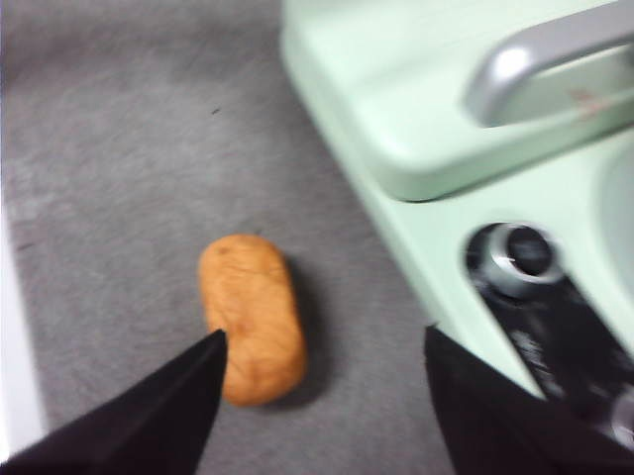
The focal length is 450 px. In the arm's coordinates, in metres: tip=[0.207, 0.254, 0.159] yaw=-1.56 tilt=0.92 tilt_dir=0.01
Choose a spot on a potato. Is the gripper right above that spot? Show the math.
Potato: pixel (243, 272)
Going straight down, the gripper lands at: (320, 424)
Offset right in the picture ~ -0.042 m
Offset up in the picture ~ 0.064 m
Picture right, in the arm's axes = (cos(yaw), sin(yaw)) = (cos(-1.56), sin(-1.56)) = (0.011, -1.000)
Picture up, in the arm's axes = (-sin(yaw), cos(yaw)) = (1.000, 0.011)
Move = offset right * picture right + offset up * picture up = -0.042 * (0.011, -1.000) + 0.064 * (1.000, 0.011) = (0.064, 0.043) m
Target = tip + move = (0.207, 0.254) + (0.064, 0.043) = (0.271, 0.297) m
Distance to move = sqrt(0.064**2 + 0.043**2) = 0.077 m
Lined up (within 0.02 m)? 0.077 >= 0.02, so no
